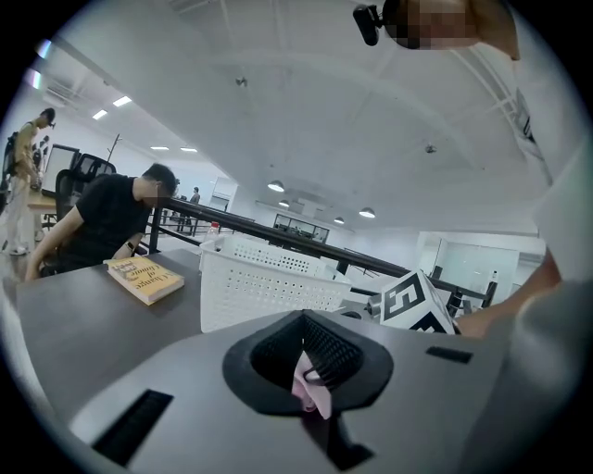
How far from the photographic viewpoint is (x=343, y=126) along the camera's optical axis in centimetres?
229.9

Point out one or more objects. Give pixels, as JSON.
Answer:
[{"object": "pink garment", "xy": [313, 393]}]

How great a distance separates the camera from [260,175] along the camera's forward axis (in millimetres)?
5346

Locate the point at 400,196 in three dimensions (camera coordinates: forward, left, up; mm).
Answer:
(3652, -3182, 1284)

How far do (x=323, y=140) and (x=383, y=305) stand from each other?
3.611 metres

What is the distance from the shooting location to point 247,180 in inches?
194.75

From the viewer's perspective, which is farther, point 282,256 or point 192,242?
point 192,242

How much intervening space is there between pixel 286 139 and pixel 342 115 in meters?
1.557

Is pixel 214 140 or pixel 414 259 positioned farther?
pixel 414 259

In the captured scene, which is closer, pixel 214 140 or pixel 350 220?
pixel 214 140

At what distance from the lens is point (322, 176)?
14.036 ft

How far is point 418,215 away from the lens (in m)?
3.145

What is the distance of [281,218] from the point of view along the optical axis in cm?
695.4

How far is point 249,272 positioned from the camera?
0.244 m

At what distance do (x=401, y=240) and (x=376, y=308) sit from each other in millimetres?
5026

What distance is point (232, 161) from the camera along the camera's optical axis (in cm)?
353.3

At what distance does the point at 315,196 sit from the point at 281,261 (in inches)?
227.43

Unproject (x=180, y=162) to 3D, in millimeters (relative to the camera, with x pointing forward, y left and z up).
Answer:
(4422, 4900, 3185)
